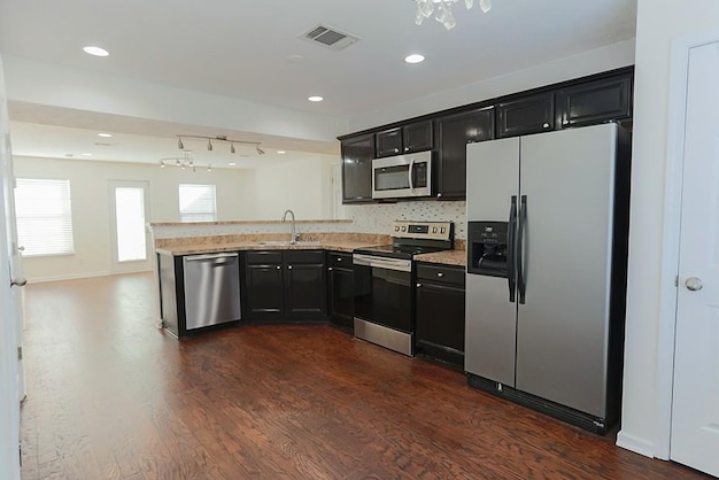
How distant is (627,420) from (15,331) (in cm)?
359

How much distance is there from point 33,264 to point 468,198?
8.50m

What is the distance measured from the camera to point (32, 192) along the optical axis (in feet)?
24.8

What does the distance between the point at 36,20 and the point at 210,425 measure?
2742mm

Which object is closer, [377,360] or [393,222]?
[377,360]

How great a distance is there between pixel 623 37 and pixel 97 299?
7171 mm

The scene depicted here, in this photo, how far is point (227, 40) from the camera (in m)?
2.77

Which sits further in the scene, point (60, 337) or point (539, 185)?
point (60, 337)

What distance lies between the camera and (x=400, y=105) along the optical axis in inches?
177

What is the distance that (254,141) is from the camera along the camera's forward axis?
190 inches

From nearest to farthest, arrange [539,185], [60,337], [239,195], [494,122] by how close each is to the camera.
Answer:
[539,185] < [494,122] < [60,337] < [239,195]

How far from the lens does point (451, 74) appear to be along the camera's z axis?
3.47 m

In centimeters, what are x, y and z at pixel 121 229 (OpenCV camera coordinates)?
(-518, -24, 858)

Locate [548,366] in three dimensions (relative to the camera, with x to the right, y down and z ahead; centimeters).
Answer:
(120, 80, 247)

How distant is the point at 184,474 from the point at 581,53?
12.6ft

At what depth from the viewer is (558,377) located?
2424 mm

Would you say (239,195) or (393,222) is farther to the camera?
(239,195)

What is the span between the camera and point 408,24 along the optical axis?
101 inches

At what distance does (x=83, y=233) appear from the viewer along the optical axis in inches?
319

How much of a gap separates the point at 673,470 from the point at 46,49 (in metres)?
4.74

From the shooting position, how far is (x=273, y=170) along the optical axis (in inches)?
385

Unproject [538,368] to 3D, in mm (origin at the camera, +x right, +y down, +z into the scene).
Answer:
(1154, 827, 2524)

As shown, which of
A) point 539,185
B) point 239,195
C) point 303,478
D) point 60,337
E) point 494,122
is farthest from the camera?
point 239,195
